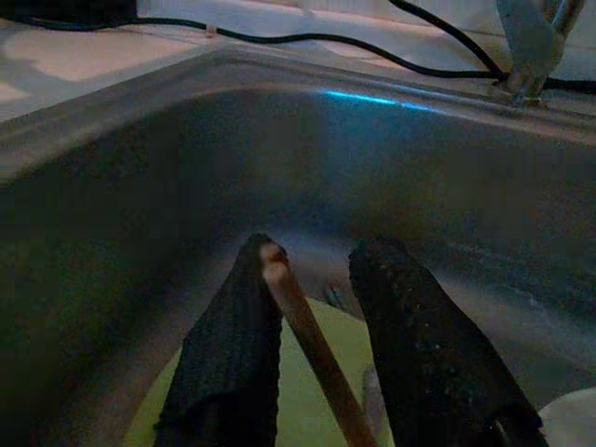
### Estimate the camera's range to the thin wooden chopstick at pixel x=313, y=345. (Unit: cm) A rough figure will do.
8 centimeters

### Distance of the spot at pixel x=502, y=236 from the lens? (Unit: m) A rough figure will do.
0.30 meters

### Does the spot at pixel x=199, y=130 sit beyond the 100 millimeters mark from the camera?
yes

